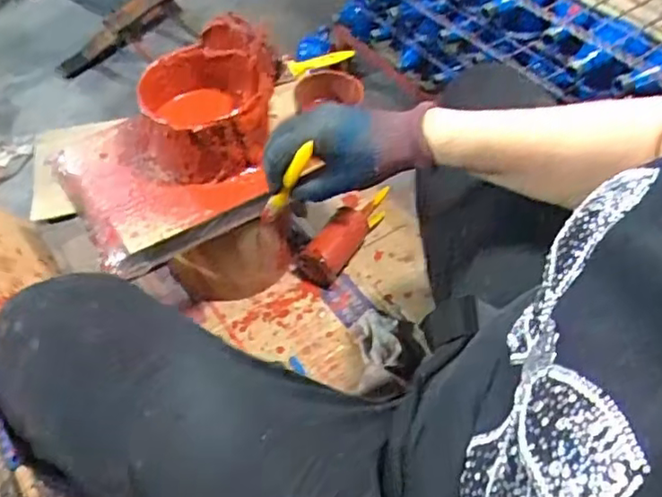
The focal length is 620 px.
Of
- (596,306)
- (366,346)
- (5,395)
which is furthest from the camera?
(366,346)

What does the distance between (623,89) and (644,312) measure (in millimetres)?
605

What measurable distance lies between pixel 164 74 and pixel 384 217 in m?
0.433

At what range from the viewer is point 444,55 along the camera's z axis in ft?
3.519

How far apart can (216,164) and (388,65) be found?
0.554 meters

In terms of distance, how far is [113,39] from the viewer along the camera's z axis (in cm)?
127.0

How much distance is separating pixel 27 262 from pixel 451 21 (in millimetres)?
758

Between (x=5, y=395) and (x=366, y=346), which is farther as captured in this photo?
(x=366, y=346)

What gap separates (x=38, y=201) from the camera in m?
1.151

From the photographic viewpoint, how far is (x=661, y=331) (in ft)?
0.751

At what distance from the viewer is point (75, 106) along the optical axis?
1.417 m

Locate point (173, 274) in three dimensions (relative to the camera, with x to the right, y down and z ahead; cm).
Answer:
(-25.8, 4.3, 101.1)

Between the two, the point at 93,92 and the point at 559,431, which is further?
the point at 93,92

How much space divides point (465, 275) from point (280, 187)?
191 mm

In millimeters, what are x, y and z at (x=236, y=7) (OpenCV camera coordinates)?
(-250, -637, 1628)

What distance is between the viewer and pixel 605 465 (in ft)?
0.656

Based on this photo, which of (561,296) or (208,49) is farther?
(208,49)

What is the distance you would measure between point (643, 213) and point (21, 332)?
36.9 centimetres

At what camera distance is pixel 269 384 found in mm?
449

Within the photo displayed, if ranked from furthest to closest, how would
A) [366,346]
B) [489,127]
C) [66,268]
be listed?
[66,268] → [366,346] → [489,127]

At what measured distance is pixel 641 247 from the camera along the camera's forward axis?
25.7 cm

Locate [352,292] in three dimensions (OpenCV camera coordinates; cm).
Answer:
(3.4, 7.2, 99.8)

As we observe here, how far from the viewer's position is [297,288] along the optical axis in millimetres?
1010
